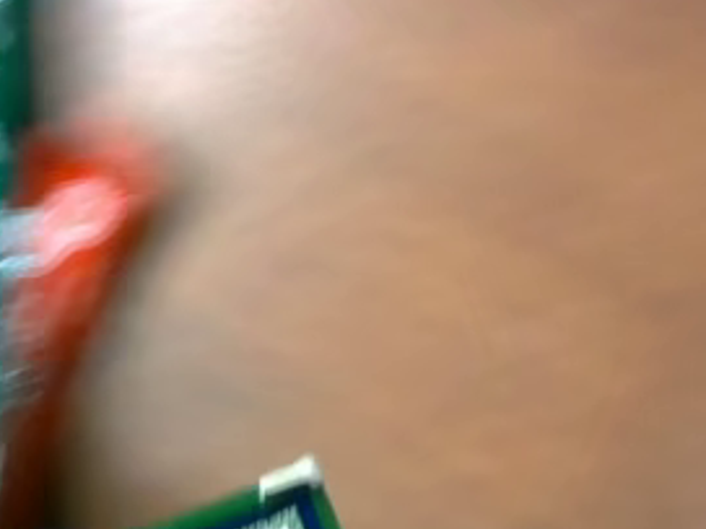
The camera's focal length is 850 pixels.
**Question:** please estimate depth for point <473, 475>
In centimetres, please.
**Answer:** 16.2 centimetres or so.

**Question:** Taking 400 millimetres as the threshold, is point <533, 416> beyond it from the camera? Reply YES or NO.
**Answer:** NO

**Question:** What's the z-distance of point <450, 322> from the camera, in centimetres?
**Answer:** 16.2 centimetres or so.

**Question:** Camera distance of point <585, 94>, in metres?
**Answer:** It's roughly 0.157 metres from the lens.

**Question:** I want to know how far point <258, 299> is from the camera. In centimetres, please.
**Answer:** It's roughly 17.0 centimetres from the lens.

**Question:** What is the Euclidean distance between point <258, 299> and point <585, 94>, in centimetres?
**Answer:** The distance is about 7.2 centimetres.

